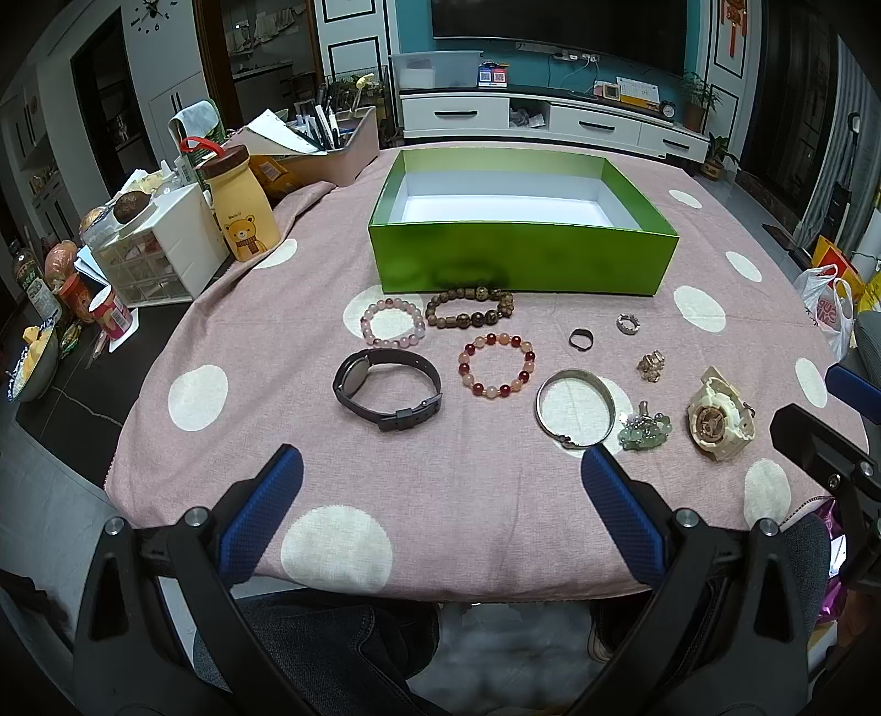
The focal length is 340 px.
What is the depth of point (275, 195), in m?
0.46
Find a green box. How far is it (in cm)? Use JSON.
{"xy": [506, 239], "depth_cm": 25.9}
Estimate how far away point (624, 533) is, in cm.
7.3
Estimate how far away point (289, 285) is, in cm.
33.0
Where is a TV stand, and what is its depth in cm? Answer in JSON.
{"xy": [460, 113], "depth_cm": 155.5}
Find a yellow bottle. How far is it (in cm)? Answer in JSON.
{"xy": [246, 220], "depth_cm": 33.4}
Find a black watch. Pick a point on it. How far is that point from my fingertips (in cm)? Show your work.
Where the fingertips would meet: at (439, 437), depth: about 13.1 cm
Black watch: at (350, 379), depth: about 22.7 cm
Ahead = object depth - fingertip depth = 22.7 - 13.1 = 9.6 cm
Right of the fingertips: about -6.2 cm
Down from the fingertips: about -1.4 cm
Total distance = sqrt(ahead^2 + right^2 + down^2) = sqrt(9.6^2 + (-6.2)^2 + (-1.4)^2) = 11.5 cm
